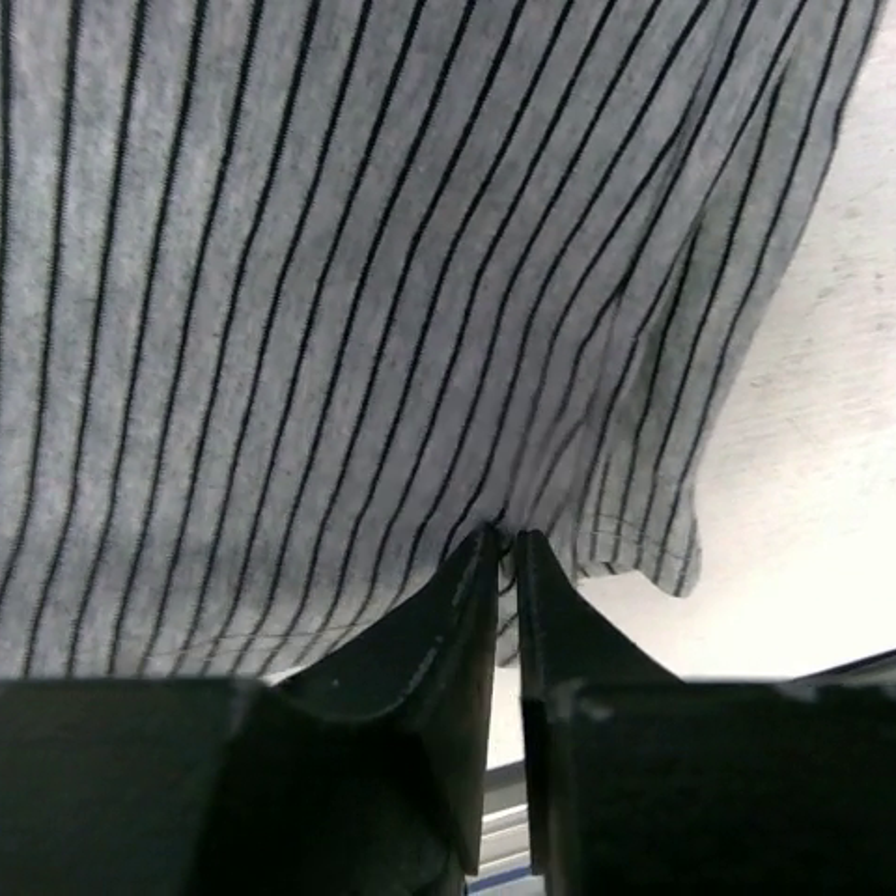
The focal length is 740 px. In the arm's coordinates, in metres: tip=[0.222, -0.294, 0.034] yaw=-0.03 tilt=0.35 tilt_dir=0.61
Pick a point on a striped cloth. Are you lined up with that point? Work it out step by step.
Striped cloth: at (325, 288)
Spot straight below the gripper: (498, 504)
Offset right in the picture ~ -0.028 m
Offset up in the picture ~ 0.052 m
Picture right, in the arm's axes = (cos(yaw), sin(yaw)) = (cos(-0.03), sin(-0.03)) = (1.000, -0.030)
Picture up, in the arm's axes = (-sin(yaw), cos(yaw)) = (0.030, 1.000)
Move = offset right * picture right + offset up * picture up = -0.028 * (1.000, -0.030) + 0.052 * (0.030, 1.000) = (-0.026, 0.053) m
New position = tip + move = (0.222, -0.294) + (-0.026, 0.053) = (0.196, -0.241) m
Length of the move = sqrt((-0.026)**2 + 0.053**2) = 0.059 m
Lined up (within 0.02 m)? 0.059 >= 0.02, so no
